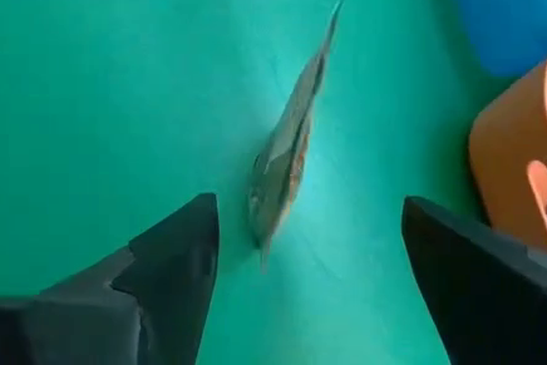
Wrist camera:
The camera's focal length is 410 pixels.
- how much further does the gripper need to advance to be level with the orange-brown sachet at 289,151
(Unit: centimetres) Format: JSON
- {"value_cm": 2.8}
